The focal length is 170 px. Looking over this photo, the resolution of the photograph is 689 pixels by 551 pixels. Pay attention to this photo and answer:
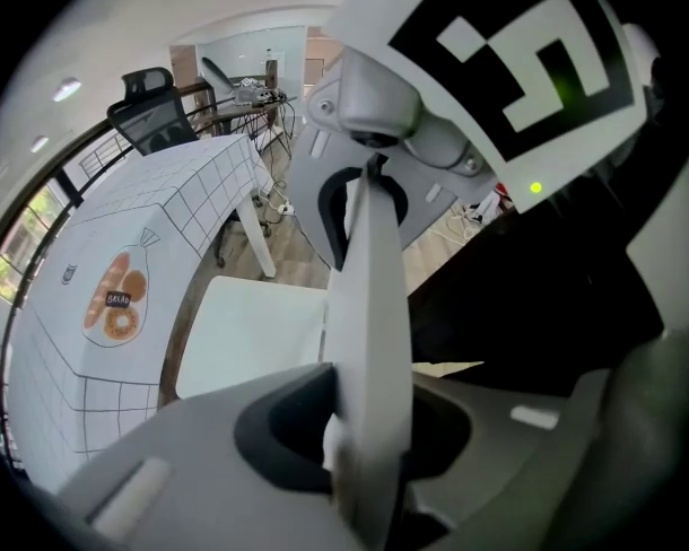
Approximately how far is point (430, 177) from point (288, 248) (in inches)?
44.54

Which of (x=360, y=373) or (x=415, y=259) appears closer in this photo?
(x=360, y=373)

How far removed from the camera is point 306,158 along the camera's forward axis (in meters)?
0.077

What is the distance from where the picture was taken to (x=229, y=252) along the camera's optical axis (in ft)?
3.385

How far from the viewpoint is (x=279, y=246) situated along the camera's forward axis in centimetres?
111.4

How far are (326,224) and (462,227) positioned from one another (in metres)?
1.899

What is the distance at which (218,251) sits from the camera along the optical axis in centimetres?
96.2

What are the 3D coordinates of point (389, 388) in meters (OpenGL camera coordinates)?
(0.018, -0.047, -0.061)

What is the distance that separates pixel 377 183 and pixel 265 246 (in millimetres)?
796

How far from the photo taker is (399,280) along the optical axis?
0.093 m

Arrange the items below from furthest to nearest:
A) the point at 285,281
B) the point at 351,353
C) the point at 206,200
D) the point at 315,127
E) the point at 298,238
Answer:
1. the point at 298,238
2. the point at 285,281
3. the point at 206,200
4. the point at 351,353
5. the point at 315,127

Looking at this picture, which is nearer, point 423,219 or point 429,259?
point 423,219

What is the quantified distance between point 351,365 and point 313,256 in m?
1.056

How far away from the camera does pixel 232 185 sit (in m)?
0.402

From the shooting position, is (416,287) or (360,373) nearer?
(360,373)

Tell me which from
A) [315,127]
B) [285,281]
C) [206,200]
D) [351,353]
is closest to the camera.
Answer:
[315,127]

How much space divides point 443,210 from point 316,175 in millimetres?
76

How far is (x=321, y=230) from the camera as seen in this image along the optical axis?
0.381ft

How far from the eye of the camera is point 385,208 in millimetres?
107

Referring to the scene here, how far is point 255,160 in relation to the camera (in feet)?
1.534

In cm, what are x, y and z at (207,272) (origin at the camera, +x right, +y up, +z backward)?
(-89.4, 2.3, -93.8)

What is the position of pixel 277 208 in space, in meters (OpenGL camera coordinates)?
(-0.555, 0.558, -1.307)
